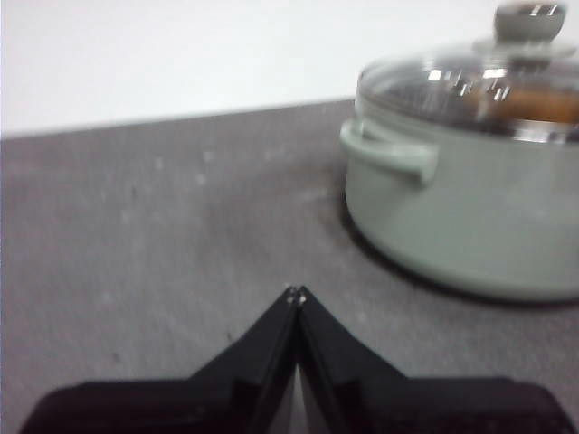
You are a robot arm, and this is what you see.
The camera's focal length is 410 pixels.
quick q: the pot near x=462, y=226 under 400mm from the cam? Return a boolean.
True
The spot at x=87, y=380 is how far from the camera? Answer in a sentence.
It's about 252mm away.
Depth reading at the spot at x=13, y=202? Answer in a sentence.
It's roughly 442mm from the lens.
How far off is the spot at x=13, y=202 from the pot near x=462, y=226? Answer in a sentence.
My estimate is 448mm.
I'm trying to tell which is farther from the camera, the spot at x=410, y=120 or the spot at x=106, y=400. Tell me briefly.
The spot at x=410, y=120.
